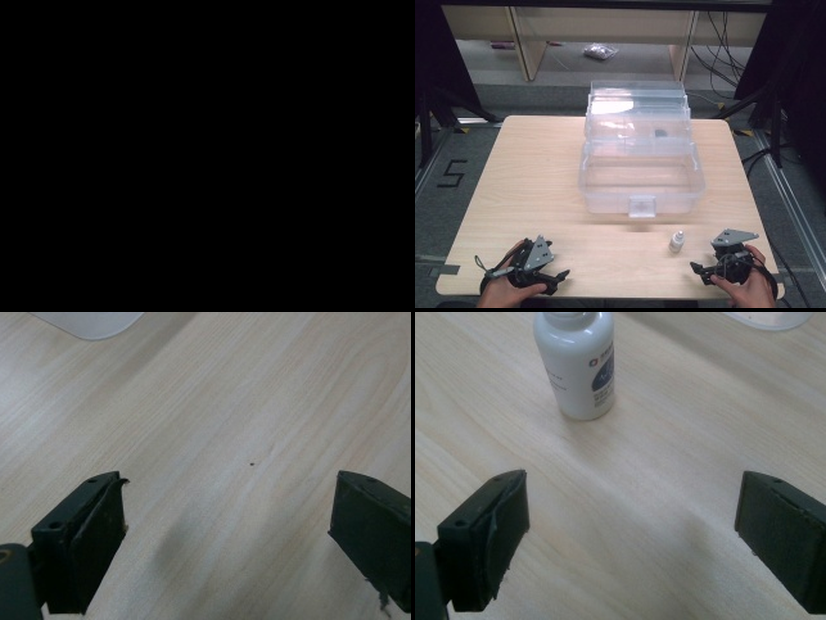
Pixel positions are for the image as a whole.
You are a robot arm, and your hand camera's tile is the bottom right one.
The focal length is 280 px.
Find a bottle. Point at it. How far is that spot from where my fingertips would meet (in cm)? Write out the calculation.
Where the fingertips would meet: pixel (628, 482), depth ≈ 11.2 cm
Bottle: pixel (576, 366), depth ≈ 10.5 cm
Forward = object depth - fingertip depth = 10.5 - 11.2 = -0.7 cm
Right of the fingertips ≈ -2.0 cm
Down from the fingertips ≈ -4.4 cm
Distance = sqrt(forward^2 + right^2 + down^2) = sqrt((-0.7)^2 + (-2.0)^2 + (-4.4)^2) = 4.9 cm
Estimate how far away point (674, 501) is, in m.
0.128
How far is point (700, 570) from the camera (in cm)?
11.7
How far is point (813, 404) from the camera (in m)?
0.143
